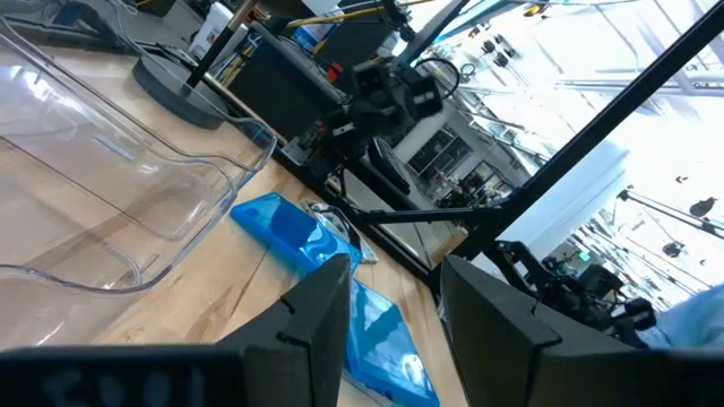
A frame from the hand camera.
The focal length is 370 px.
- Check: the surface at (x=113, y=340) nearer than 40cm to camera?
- Yes
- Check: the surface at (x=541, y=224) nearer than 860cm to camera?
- Yes
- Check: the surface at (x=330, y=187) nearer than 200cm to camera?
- Yes
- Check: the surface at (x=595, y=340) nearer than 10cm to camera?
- Yes
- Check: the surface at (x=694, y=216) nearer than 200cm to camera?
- No
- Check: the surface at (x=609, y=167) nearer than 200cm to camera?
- No
